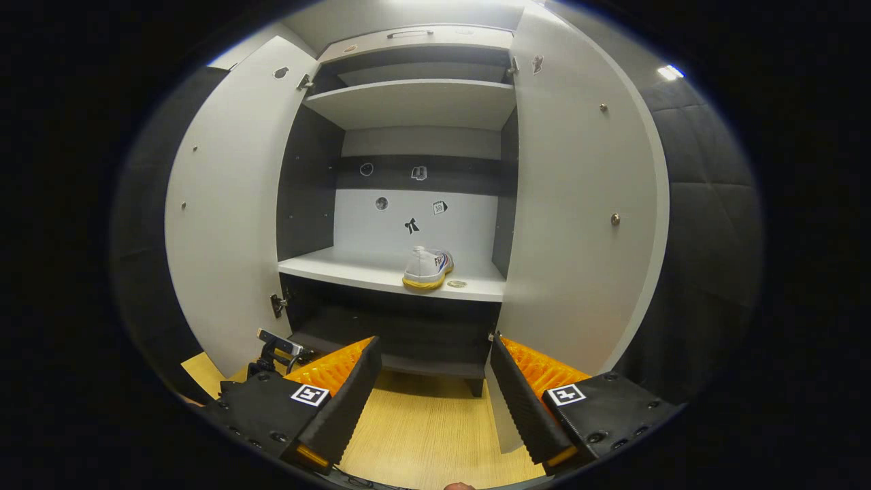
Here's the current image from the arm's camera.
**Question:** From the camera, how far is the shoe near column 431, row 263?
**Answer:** 35.3cm

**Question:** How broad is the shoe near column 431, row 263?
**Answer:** 6.9cm

